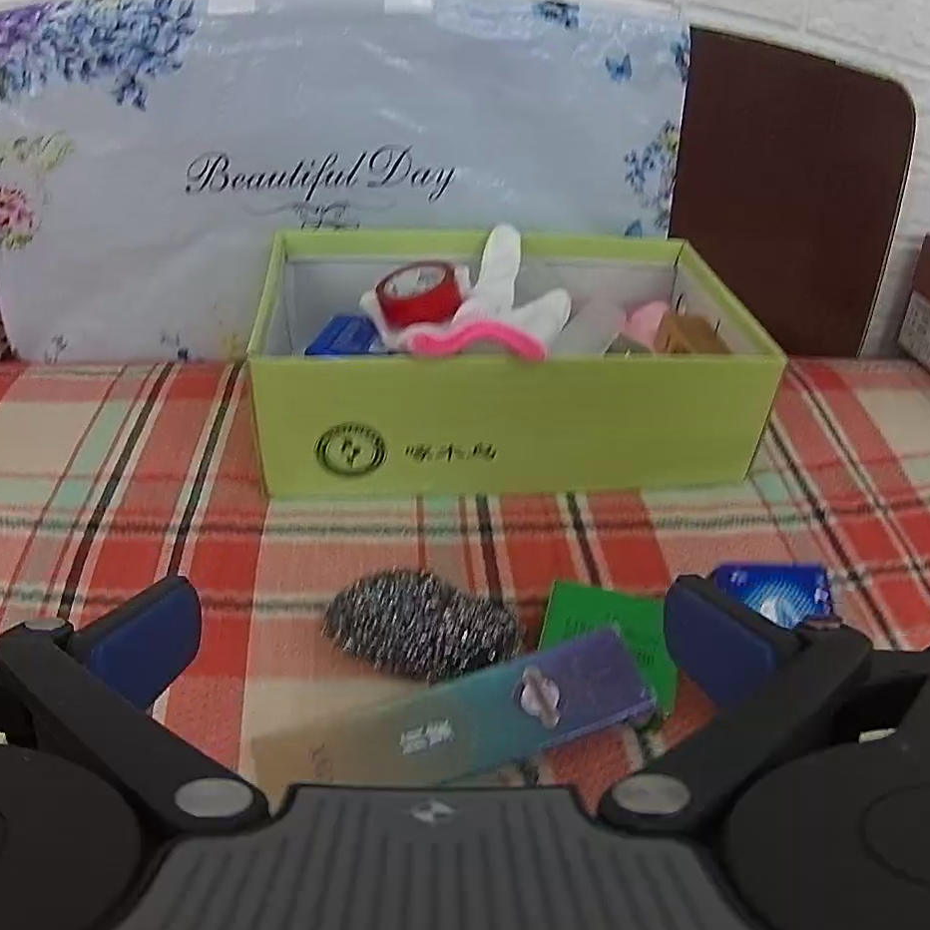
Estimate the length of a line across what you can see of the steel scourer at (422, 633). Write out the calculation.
True size ~ 4.5 cm
Opposite edges: (405, 679), (444, 578)
Apparent size = sqrt((444 - 405)**2 + (679 - 578)**2) = 108 px
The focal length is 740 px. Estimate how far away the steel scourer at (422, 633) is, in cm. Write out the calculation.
Distance = focal length * true size / apparent size = 740 * 4.5 / 108 = 30.8 cm
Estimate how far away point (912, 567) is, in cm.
36.1
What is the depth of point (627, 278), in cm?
50.4
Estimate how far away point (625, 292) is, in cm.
50.8
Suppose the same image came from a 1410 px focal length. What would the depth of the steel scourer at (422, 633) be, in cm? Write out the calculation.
Distance = focal length * true size / apparent size = 1410 * 4.5 / 108 = 58.8 cm
